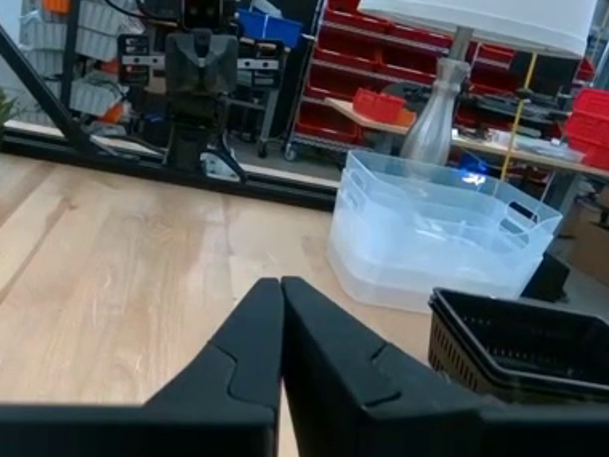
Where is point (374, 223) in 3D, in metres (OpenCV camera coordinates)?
(0.064, -0.005, 0.517)

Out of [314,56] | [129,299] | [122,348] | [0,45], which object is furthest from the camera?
[314,56]

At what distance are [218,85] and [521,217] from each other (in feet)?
1.155

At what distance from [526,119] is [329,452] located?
12.249ft

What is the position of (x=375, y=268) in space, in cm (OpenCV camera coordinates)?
(6.6, 3.8, 52.3)

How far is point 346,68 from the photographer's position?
426.0 centimetres

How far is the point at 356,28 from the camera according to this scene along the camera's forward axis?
13.802 feet

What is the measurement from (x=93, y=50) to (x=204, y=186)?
86.06 inches

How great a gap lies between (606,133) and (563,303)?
0.916 metres

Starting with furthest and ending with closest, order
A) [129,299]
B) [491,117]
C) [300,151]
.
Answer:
[300,151] > [491,117] > [129,299]

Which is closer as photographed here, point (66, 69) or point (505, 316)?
point (505, 316)

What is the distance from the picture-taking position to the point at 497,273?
21.57 inches

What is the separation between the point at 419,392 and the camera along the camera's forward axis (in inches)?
2.52

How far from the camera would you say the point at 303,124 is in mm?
4492

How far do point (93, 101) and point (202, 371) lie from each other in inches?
115.36

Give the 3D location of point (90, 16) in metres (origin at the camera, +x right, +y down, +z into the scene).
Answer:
(-1.076, -1.067, 2.456)

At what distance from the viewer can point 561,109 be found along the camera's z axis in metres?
3.533

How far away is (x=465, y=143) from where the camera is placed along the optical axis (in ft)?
8.318

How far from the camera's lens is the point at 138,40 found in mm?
542

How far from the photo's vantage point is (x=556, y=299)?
3.087m

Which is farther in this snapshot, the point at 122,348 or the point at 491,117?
the point at 491,117

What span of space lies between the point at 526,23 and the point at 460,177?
0.596ft
